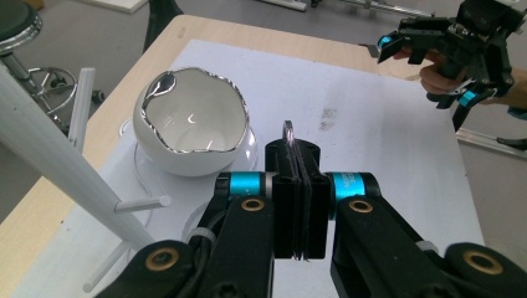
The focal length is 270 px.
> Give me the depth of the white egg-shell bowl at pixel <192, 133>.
It's 14.3 inches away.
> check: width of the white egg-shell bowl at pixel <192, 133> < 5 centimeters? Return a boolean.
False
